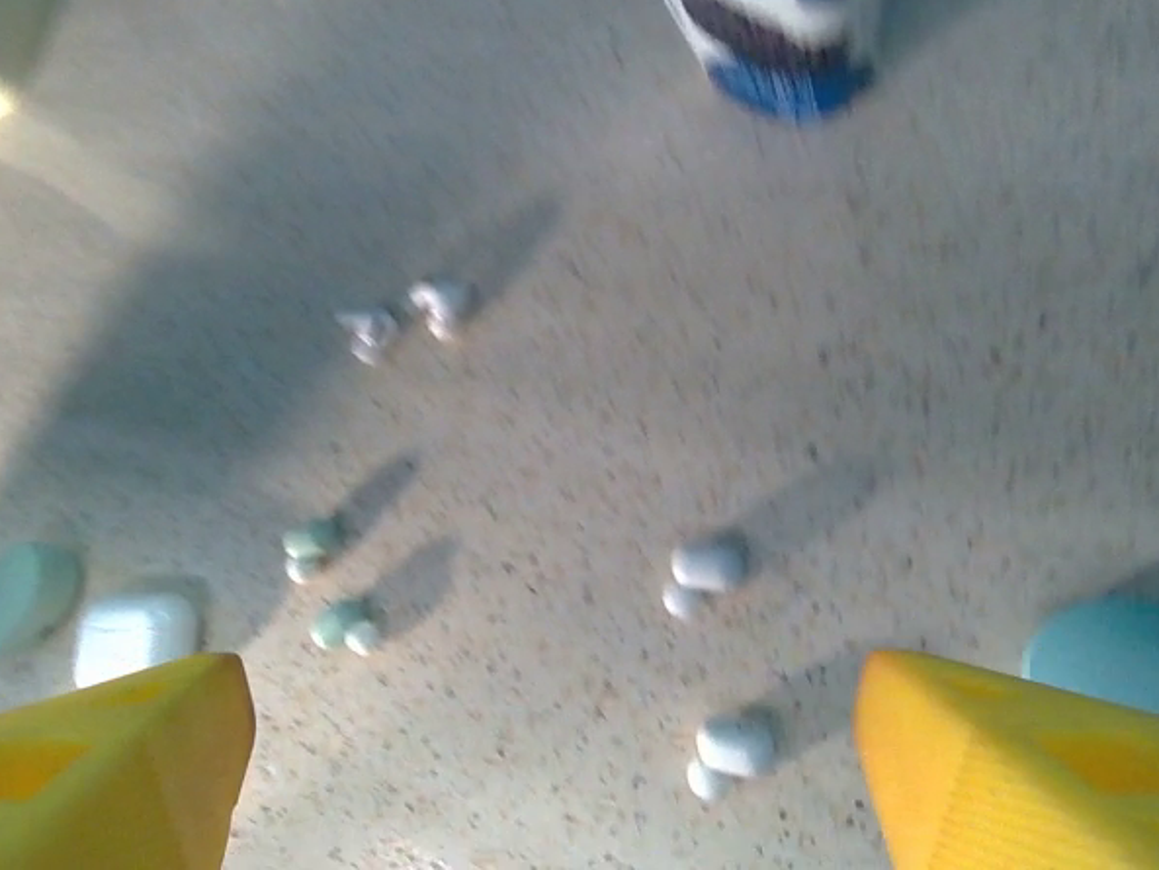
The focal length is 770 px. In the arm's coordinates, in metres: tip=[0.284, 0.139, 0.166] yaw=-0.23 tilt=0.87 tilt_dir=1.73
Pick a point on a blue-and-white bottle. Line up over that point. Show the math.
Blue-and-white bottle: at (772, 8)
Spot straight below the gripper: (764, 678)
Offset right in the image ≈ 0.031 m
Offset up in the image ≈ 0.174 m
Image right, in the arm's axes = (cos(yaw), sin(yaw)) = (cos(-0.23), sin(-0.23)) = (0.974, -0.228)
Image up, in the arm's axes = (-sin(yaw), cos(yaw)) = (0.228, 0.974)
Move = offset right × image right + offset up × image up = 0.031 × (0.974, -0.228) + 0.174 × (0.228, 0.974) = (0.070, 0.162) m
New position = tip + move = (0.284, 0.139) + (0.070, 0.162) = (0.354, 0.301) m
Distance to move = √(0.070² + 0.162²) = 0.176 m
Already lined up (within 0.02 m)? 0.176 ≥ 0.02, so no
